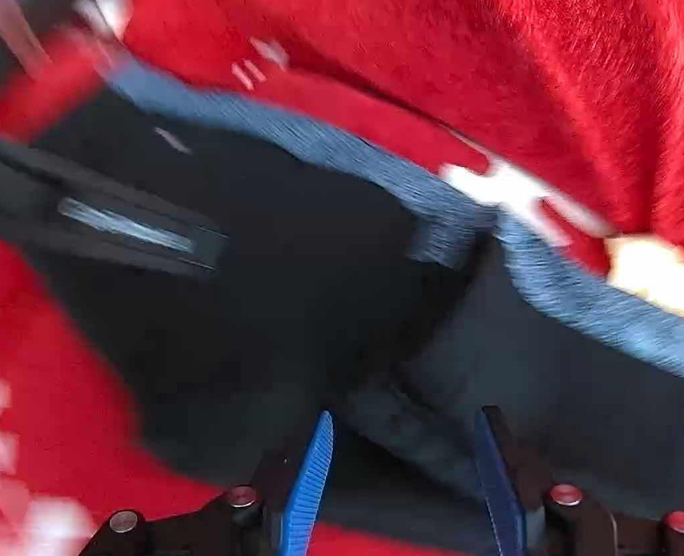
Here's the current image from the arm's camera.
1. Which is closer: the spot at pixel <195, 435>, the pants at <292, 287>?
spot at pixel <195, 435>
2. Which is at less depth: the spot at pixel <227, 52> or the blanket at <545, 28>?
blanket at <545, 28>
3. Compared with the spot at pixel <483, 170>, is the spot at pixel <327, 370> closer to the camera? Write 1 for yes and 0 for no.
1
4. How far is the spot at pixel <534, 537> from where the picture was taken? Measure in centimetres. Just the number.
6.0
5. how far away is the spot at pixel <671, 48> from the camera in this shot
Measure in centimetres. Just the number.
15.5
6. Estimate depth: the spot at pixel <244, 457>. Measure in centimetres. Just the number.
17.4
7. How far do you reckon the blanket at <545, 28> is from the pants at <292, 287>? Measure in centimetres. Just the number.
21.3
